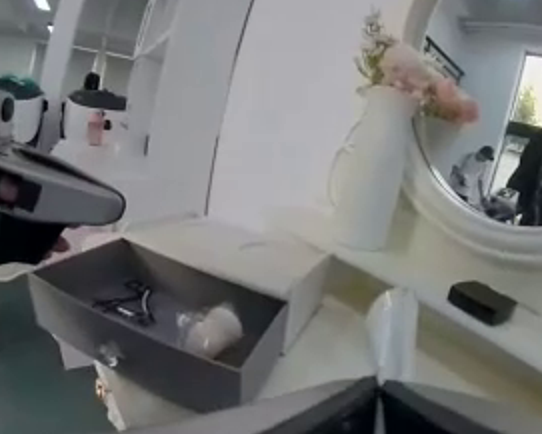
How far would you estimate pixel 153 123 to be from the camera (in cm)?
106.5

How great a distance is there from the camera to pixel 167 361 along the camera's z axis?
0.23m

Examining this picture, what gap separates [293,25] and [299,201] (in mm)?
507

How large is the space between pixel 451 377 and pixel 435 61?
1.624 feet

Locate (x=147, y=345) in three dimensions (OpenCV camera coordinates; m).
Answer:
(-0.099, 0.094, 0.230)

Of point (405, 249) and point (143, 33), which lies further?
point (143, 33)

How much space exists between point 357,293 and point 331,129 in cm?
34.3

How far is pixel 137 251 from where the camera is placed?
1.294 ft

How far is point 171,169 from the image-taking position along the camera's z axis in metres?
1.14

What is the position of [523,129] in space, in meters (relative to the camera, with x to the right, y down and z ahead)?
(0.334, -0.134, 0.311)

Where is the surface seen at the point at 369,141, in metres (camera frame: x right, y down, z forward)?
(0.135, -0.112, 0.415)

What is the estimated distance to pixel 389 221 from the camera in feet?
1.36

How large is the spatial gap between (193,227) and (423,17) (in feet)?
1.68

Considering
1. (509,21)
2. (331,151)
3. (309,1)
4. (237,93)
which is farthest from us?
(237,93)

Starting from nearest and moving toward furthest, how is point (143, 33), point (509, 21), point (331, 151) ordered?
point (509, 21) < point (331, 151) < point (143, 33)

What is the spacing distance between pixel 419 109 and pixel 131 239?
42.2 centimetres

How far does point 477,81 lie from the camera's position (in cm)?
37.1

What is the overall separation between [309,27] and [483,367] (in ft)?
2.74

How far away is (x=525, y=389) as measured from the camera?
0.802ft

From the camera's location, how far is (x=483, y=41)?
0.36 meters

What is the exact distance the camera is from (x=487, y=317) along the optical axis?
0.24 m

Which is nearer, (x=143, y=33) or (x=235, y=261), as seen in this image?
(x=235, y=261)

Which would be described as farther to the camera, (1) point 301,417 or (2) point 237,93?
(2) point 237,93
